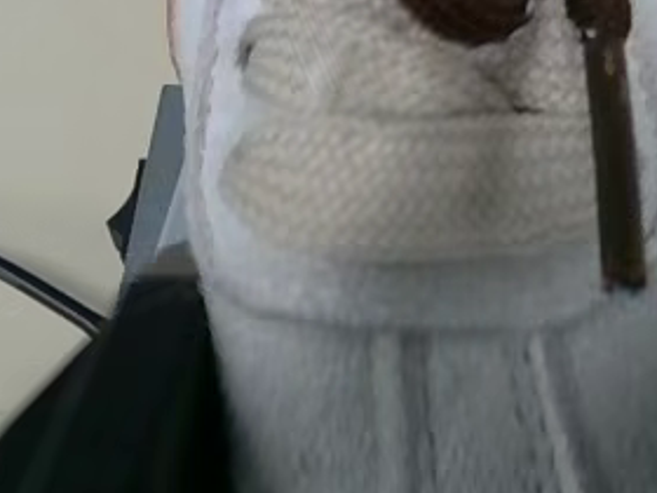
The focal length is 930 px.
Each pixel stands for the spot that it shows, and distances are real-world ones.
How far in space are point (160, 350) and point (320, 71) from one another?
0.079 ft

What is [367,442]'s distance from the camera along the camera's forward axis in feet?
0.23

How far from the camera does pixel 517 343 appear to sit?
69 mm

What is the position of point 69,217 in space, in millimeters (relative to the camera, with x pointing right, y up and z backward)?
(-53, 6, -197)

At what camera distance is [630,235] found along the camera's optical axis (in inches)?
2.61

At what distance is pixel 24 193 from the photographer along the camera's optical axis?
0.20m

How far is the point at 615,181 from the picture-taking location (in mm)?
66

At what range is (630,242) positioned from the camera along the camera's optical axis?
66mm

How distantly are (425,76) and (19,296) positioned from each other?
14.0 cm

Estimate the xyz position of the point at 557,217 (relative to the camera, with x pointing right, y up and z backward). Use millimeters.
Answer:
(17, 2, -68)

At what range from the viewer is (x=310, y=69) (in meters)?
0.07

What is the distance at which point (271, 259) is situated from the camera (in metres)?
0.07

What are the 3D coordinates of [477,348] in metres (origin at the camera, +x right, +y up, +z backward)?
(0.011, -0.008, -0.069)

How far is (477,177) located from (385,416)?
0.02 metres

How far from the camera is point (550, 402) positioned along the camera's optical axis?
7.0 centimetres

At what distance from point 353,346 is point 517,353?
0.041 feet
